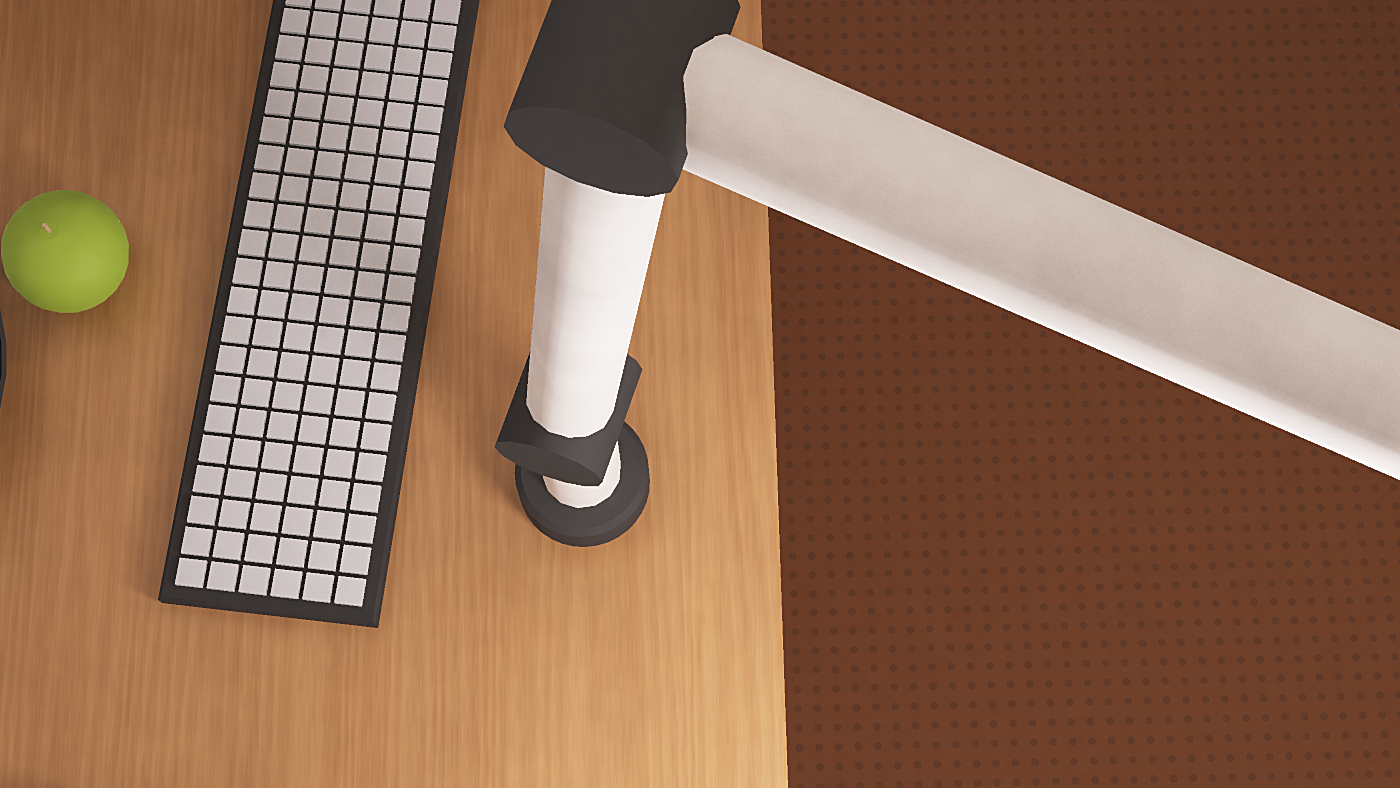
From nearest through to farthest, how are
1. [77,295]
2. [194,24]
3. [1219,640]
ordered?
[77,295] < [194,24] < [1219,640]

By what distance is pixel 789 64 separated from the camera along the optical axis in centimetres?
71.2

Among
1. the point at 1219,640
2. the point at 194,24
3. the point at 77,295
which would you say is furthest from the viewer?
the point at 1219,640

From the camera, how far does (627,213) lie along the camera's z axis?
2.587ft

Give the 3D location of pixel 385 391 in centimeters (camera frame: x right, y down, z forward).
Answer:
(-19.1, -0.2, 130.7)

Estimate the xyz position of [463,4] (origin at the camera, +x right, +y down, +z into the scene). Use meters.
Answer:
(-0.151, -0.249, 1.382)

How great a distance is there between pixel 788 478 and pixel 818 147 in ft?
4.552

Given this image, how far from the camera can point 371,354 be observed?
1.312 metres

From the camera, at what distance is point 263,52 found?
1374mm

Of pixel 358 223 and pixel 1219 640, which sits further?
pixel 1219 640

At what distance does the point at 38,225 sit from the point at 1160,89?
1.273 m

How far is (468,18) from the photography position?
1.379m

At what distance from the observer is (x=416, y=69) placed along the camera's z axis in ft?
4.479

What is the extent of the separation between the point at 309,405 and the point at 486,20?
282 millimetres

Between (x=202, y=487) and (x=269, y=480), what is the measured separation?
4.0 cm

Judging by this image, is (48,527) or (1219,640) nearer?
(48,527)

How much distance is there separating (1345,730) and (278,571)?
114.1 centimetres

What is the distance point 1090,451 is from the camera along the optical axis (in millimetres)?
2083

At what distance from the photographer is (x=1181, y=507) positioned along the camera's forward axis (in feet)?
6.781

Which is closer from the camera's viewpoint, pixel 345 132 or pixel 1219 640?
pixel 345 132

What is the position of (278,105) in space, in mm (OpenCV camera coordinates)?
(-265, -182, 1358)

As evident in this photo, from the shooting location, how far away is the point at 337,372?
1310 millimetres

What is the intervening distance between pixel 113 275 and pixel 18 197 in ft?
0.357
